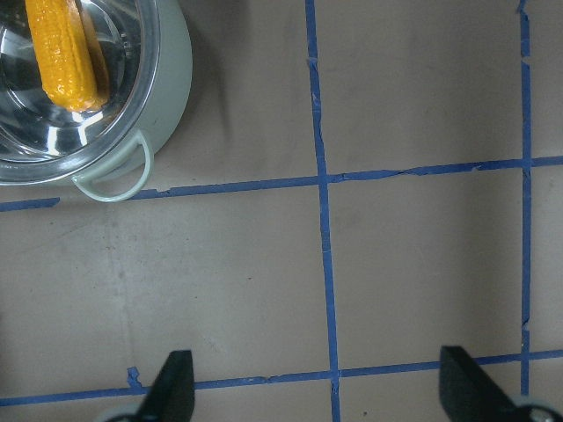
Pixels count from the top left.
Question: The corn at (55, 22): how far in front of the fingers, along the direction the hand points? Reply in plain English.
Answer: Depth-wise, along the approach, the corn at (55, 22) lies in front of the fingers by 22 centimeters.

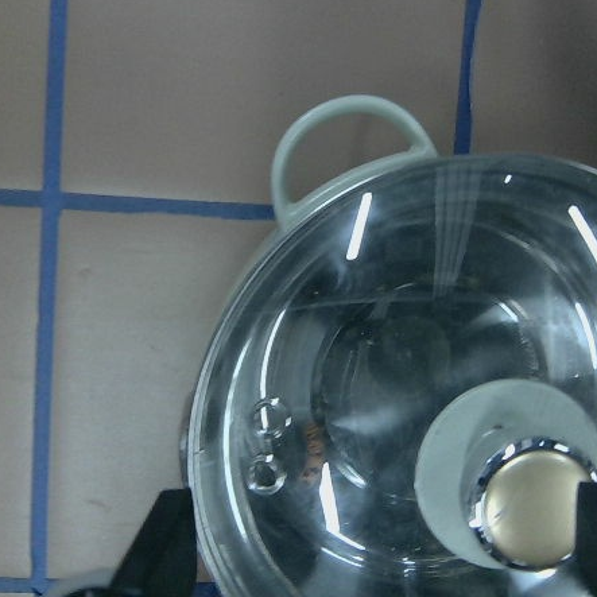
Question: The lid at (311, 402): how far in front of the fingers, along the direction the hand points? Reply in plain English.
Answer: Depth-wise, along the approach, the lid at (311, 402) lies in front of the fingers by 16 centimeters.

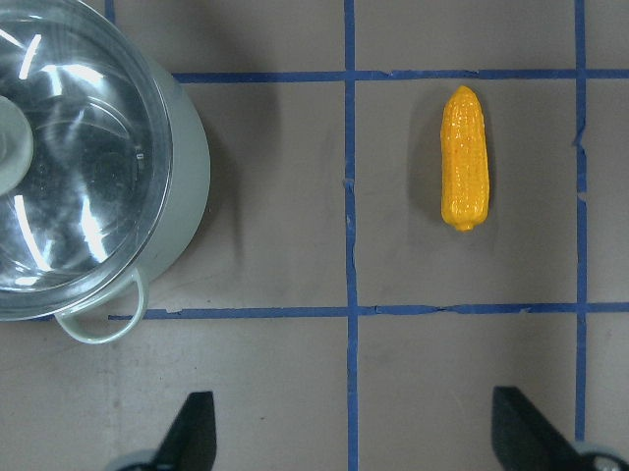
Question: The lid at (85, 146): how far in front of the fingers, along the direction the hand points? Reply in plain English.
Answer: Depth-wise, along the approach, the lid at (85, 146) lies in front of the fingers by 26 centimeters.

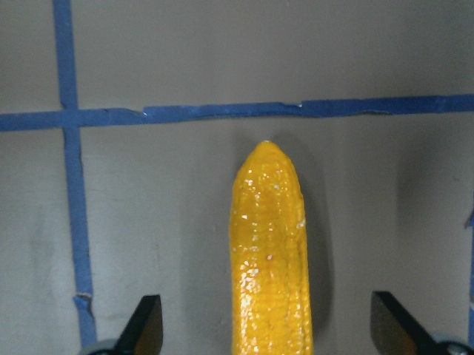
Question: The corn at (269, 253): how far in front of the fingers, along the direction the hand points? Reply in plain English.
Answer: Depth-wise, along the approach, the corn at (269, 253) lies in front of the fingers by 1 centimeter.

